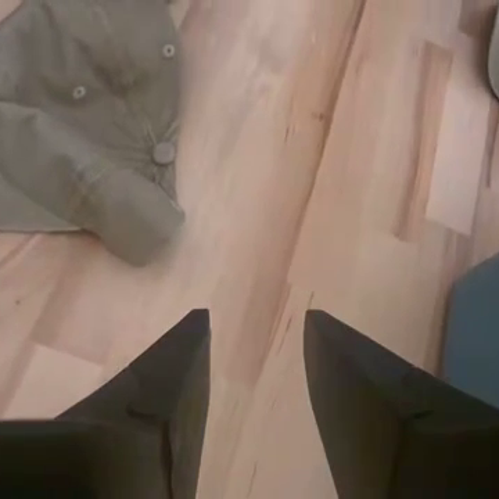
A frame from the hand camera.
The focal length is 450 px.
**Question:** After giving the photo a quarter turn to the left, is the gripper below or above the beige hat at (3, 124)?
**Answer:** Above.

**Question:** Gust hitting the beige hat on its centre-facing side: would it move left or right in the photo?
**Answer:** Left.

